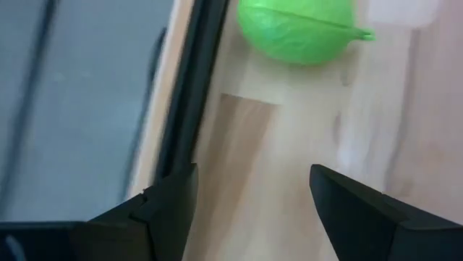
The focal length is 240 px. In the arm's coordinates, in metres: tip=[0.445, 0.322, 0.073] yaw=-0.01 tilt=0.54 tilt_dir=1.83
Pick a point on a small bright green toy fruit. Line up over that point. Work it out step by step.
Small bright green toy fruit: at (301, 30)
Going straight down, the gripper lands at: (260, 173)
Error right in the picture ≈ 0.025 m
Error up in the picture ≈ 0.077 m
Picture right, in the arm's axes = (cos(yaw), sin(yaw)) = (cos(-0.01), sin(-0.01)) = (1.000, -0.010)
Picture up, in the arm's axes = (-sin(yaw), cos(yaw)) = (0.010, 1.000)
Move = error right × picture right + error up × picture up = 0.025 × (1.000, -0.010) + 0.077 × (0.010, 1.000) = (0.026, 0.077) m
Goal = tip + move = (0.445, 0.322) + (0.026, 0.077) = (0.471, 0.399) m
Length of the move = √(0.026² + 0.077²) = 0.081 m
Lined up already (within 0.02 m)? 0.081 ≥ 0.02, so no
